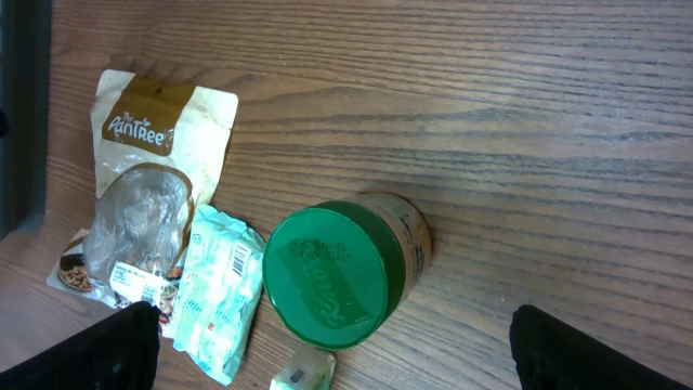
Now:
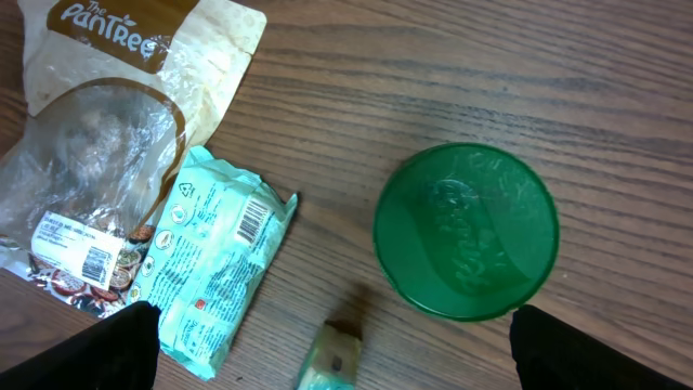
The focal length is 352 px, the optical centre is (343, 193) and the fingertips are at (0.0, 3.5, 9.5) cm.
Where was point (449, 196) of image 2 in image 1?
[309, 250]
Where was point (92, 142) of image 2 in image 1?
[138, 209]
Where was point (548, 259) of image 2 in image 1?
[383, 300]
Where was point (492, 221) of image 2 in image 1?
[339, 269]
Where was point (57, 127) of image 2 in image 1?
[115, 203]
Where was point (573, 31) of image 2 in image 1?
[476, 66]
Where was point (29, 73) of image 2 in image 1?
[96, 169]
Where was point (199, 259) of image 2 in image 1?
[209, 292]
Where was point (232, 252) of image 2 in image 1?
[230, 286]
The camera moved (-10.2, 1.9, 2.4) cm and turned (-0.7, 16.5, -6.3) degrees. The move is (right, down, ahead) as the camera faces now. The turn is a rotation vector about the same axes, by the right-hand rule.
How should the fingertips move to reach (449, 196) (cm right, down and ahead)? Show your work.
Same point in image 1: (309, 250)
Lens distortion: small
Without the rotation = (309, 250) rotated by (0.7, -16.5, 6.3) degrees = (195, 239)
Parallax in x = 195 − 449 = -254 px
Pixels from centre = 195 − 343 = -148 px
Depth = (focal length × move right − pixels from centre × move ahead) / parallax = (352 × (-10.2) − (-148) × 2.4) / (-254) = (-3590.4 − (-355.2)) / (-254) = -3235.2 / (-254) = 12.7 cm
Right of the camera = (x − centre x) × depth / focal length = (449 − 343) × 12.7 / 352 = 3.8 cm
Down from the camera = (y − centre y) × depth / focal length = (196 − 193) × 12.7 / 352 = 0.1 cm
Offset = (right, down, depth) − fingertips = (3.8, 0.1, 12.7) − (0.0, 3.5, 9.5) = (3.8, -3.4, 3.2) cm
If I closed now, would that point be between the fingertips? no
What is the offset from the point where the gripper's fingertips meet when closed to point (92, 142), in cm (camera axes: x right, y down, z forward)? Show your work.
Same point in image 1: (138, 209)
Lens distortion: small
Without the rotation = (138, 209) rotated by (0.7, -16.5, 6.3) degrees = (-31, 173)
Parallax in x = -31 − 92 = -123 px
Pixels from centre = -31 − 343 = -374 px
Depth = (focal length × move right − pixels from centre × move ahead) / parallax = (352 × (-10.2) − (-374) × 2.4) / (-123) = (-3590.4 − (-897.6)) / (-123) = -2692.8 / (-123) = 21.9 cm
Right of the camera ≈ -15.8 cm
Down from the camera ≈ -3.2 cm
Offset = (right, down, depth) − fingertips = (-15.8, -3.2, 21.9) − (0.0, 3.5, 9.5) = (-15.8, -6.7, 12.4) cm
If I closed now, would that point be between the fingertips? no
